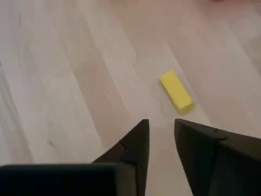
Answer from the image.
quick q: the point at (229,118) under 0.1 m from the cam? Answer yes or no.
no
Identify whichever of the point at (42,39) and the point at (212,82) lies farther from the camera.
point at (42,39)
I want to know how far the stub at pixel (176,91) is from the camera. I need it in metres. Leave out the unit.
0.230
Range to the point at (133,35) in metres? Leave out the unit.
0.259
